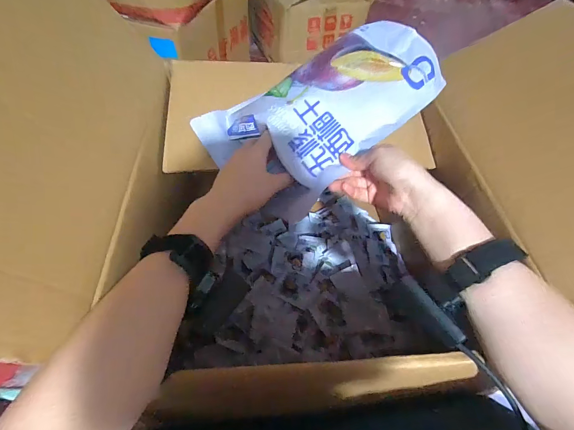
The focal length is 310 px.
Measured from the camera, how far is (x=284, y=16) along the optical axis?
0.924m

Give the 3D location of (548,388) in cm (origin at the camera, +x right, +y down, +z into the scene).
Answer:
(18.5, 12.3, 21.8)

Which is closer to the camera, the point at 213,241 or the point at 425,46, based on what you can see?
the point at 213,241

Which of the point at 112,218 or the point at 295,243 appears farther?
the point at 295,243

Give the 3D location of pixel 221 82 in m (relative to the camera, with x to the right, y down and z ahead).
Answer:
(-0.119, -0.240, 0.558)

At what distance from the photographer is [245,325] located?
20.09 inches

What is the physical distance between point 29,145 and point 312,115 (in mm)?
286

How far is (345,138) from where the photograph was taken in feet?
1.255

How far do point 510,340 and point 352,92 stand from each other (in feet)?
1.024

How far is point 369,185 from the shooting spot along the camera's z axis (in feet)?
1.211

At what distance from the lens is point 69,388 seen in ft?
0.627

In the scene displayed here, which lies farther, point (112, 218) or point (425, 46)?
point (425, 46)

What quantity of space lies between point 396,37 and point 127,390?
528 mm

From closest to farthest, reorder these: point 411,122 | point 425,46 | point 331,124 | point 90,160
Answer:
point 90,160 < point 331,124 < point 425,46 < point 411,122

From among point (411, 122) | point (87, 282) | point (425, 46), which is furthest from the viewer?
point (411, 122)

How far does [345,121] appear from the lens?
1.263 ft

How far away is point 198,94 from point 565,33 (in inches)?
21.62

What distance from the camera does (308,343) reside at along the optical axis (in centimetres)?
47.4

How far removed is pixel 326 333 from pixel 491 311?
272 millimetres

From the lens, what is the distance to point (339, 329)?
50.0 cm

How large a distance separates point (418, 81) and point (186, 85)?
36.4cm

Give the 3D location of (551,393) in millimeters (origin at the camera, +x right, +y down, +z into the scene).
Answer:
(186, 126, 217)

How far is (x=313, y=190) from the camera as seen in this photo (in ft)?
1.179
